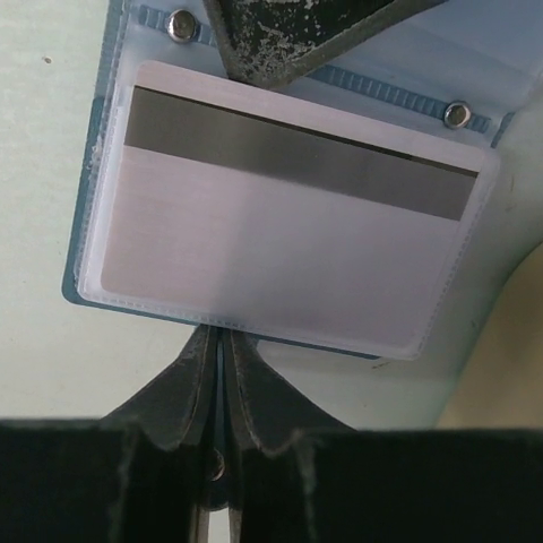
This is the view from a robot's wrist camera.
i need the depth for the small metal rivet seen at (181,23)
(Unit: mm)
Roughly 108 mm.

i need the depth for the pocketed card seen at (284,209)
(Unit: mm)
Roughly 115 mm.

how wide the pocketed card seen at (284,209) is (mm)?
Roughly 58 mm.

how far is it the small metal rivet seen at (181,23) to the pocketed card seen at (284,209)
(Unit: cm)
Roughly 4.8 cm.

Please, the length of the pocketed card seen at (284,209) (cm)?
Roughly 9.2 cm.

